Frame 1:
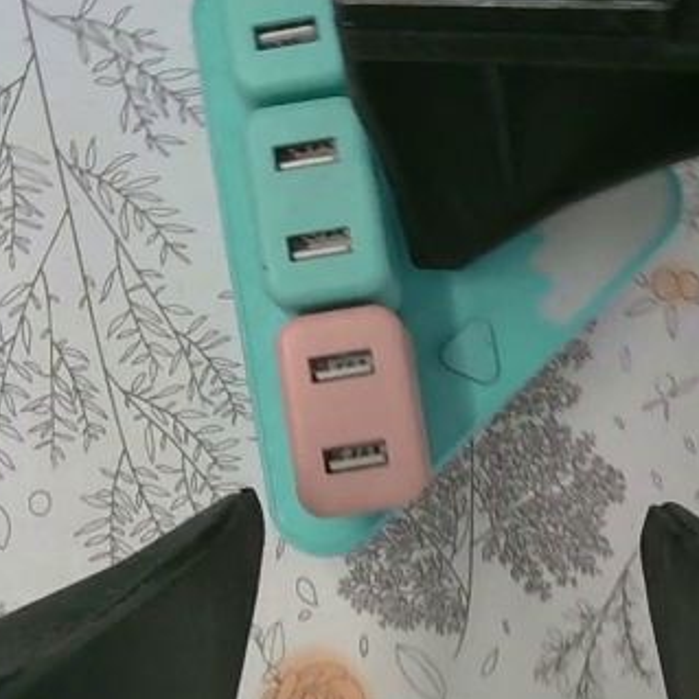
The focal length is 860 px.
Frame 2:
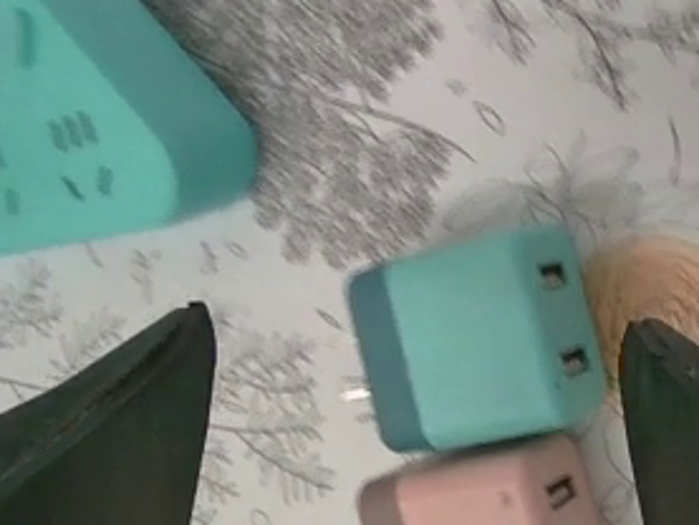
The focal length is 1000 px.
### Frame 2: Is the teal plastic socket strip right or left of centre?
Left.

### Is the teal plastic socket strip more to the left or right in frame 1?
Right.

